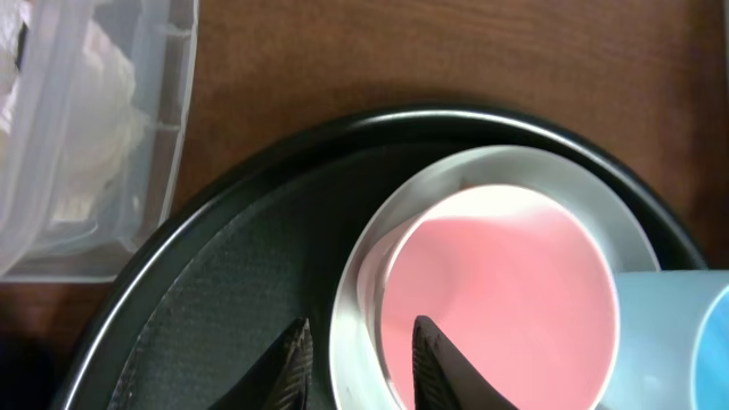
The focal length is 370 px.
the pink cup along-axis offset from fingertips ... 62mm.
the pink cup offset from gripper (L/R) ... Right by 56mm.
lateral gap from the fingertips to the round black tray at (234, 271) ... Left by 61mm.
the round black tray range from camera ... 175mm.
